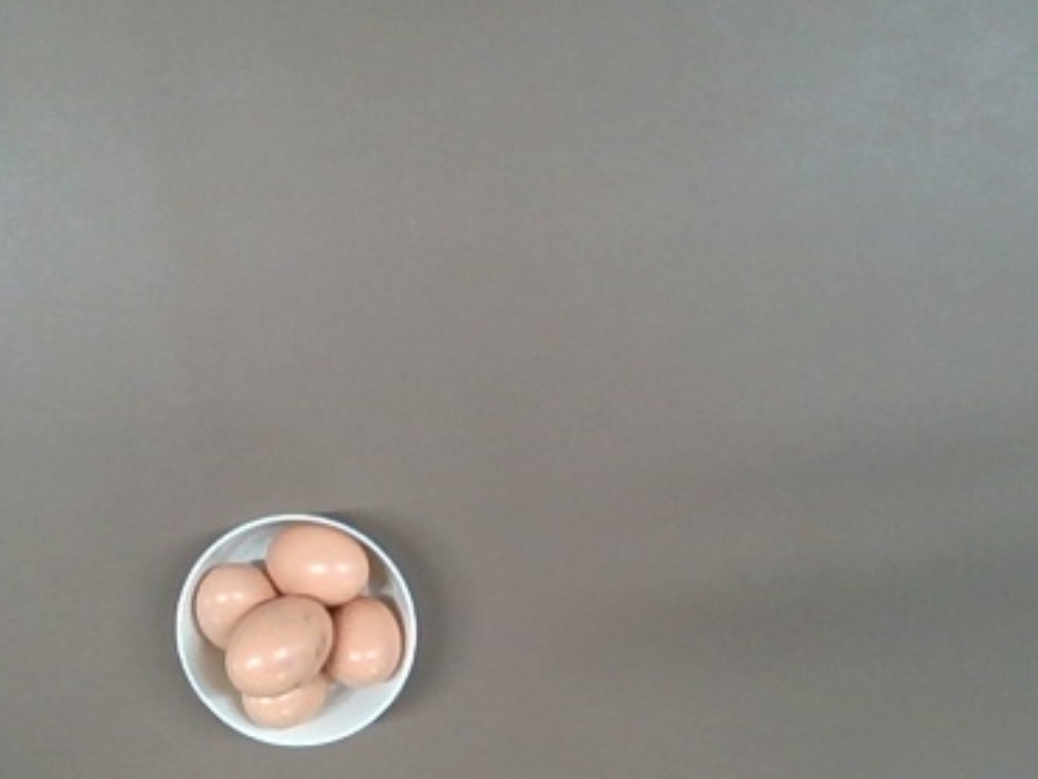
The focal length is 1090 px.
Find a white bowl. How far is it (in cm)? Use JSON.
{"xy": [353, 710], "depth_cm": 54.8}
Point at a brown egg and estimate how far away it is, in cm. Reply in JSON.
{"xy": [277, 653], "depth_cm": 51.3}
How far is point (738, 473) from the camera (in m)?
0.57
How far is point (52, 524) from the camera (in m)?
0.58
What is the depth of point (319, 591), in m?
0.54
